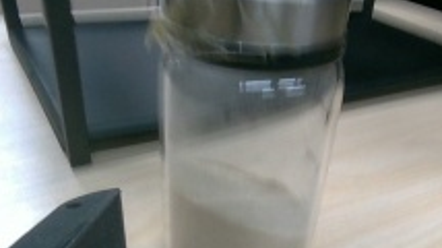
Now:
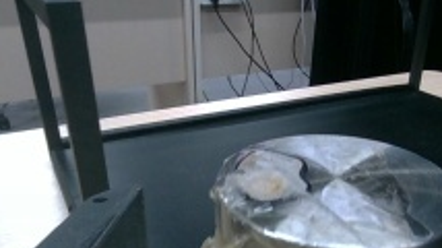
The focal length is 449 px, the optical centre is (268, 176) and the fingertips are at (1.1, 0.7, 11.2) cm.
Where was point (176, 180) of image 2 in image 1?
[138, 63]
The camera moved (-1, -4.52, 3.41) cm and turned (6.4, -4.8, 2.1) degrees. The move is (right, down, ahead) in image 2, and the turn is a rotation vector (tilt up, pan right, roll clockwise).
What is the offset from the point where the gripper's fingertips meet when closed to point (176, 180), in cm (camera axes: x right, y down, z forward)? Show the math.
Match in image 1: (138, 63)
Lens distortion: small
Corrected for the turn = (138, 63) rotated by (-6.4, 4.8, -2.1) degrees = (177, 121)
Parallax in y = 121 − 180 = -59 px
Pixels from centre = 121 − 176 = -55 px
Depth = (focal length × move down − pixels from centre × move ahead) ÷ parallax = (449 × (-4.52) − (-55) × 3.41) ÷ (-59) = (-2029.48 − (-187.55)) ÷ (-59) = -1841.93 ÷ (-59) = 31.2 cm
Right of the camera = (x − centre x) × depth ÷ focal length = (176 − 268) × 31.2 ÷ 449 = -6.4 cm
Down from the camera = (y − centre y) × depth ÷ focal length = (180 − 176) × 31.2 ÷ 449 = 0.3 cm
From the fingertips = (right, down, depth) − fingertips = (-6.4, 0.3, 31.2) − (1.1, 0.7, 11.2) = (-7.5, -0.4, 20.0) cm
Between the fingers? no
